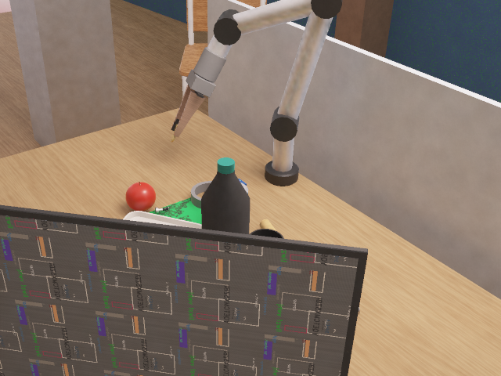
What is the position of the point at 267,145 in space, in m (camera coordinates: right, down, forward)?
(0.051, -0.130, 1.859)

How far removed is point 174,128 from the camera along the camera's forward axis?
62.91 inches

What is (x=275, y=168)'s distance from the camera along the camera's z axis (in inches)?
62.23

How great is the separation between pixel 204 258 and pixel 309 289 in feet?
0.398

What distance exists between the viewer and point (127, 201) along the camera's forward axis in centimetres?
143.9

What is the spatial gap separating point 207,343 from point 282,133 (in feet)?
2.741

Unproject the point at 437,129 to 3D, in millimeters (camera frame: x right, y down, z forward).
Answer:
(407, -127, 1335)

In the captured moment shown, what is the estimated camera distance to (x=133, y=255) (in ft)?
2.276

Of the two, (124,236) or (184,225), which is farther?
(184,225)

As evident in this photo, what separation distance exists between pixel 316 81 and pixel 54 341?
1.025m

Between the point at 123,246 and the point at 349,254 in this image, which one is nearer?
the point at 349,254

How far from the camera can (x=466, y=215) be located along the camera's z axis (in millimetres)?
1343

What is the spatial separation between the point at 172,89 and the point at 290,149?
2.521m

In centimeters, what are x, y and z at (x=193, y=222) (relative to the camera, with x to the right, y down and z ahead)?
(-13.3, 8.0, 143.4)

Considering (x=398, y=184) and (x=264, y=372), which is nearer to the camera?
(x=264, y=372)

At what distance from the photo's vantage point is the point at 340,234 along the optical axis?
141.4 centimetres

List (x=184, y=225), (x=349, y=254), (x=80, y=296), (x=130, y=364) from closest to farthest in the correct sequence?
(x=349, y=254) < (x=80, y=296) < (x=130, y=364) < (x=184, y=225)

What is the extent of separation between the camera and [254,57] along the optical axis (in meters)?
1.772

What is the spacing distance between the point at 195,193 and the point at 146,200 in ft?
0.451

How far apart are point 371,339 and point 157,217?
0.568 meters

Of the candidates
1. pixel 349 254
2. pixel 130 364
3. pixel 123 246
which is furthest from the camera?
pixel 130 364

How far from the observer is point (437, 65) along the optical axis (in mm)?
3597

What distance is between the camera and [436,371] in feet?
3.535
